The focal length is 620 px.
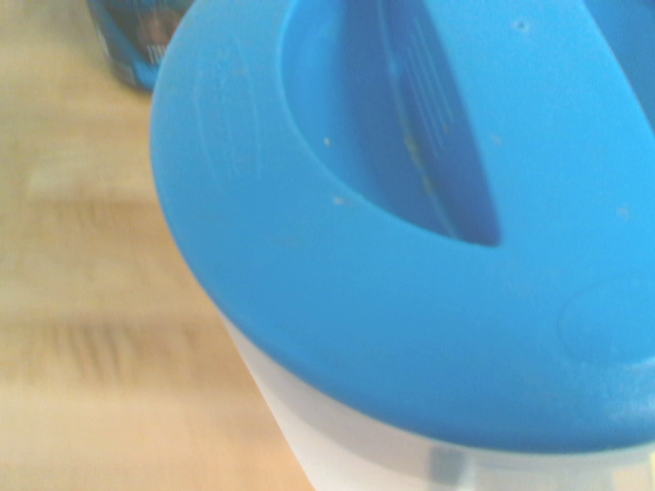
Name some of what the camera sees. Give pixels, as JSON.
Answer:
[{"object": "blue lid", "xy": [408, 225]}]

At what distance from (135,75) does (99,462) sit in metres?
0.311

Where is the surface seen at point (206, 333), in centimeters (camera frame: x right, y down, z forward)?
(-8.3, 6.4, 42.0)

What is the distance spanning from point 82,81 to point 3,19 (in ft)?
0.365

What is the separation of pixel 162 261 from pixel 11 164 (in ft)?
0.494

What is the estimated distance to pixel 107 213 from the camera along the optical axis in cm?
46.6

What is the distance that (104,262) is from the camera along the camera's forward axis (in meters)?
0.444

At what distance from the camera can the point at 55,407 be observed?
15.37 inches

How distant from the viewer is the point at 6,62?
54.0cm

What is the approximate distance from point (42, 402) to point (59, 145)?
0.208 metres

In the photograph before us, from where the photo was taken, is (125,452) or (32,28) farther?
(32,28)

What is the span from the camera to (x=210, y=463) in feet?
1.239

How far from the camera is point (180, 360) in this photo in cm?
41.0

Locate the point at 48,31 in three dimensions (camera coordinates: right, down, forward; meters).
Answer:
(-0.251, -0.187, 0.562)

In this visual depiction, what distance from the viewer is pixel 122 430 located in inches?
15.18

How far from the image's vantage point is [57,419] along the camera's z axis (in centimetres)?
38.7

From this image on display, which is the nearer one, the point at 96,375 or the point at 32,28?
the point at 96,375
